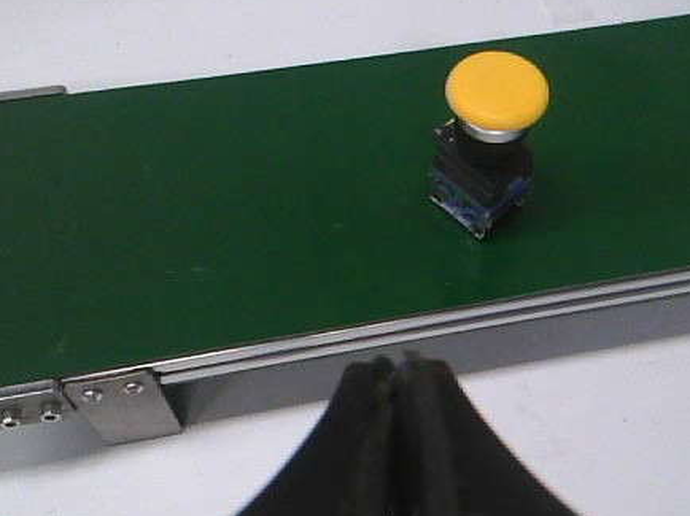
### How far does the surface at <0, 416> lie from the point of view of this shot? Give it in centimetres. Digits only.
31.1

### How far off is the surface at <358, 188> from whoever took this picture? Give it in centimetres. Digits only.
35.2

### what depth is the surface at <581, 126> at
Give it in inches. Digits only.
14.5

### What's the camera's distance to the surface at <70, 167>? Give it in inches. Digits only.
14.3

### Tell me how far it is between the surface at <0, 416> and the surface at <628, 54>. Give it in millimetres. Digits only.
333

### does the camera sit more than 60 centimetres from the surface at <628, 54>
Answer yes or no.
no

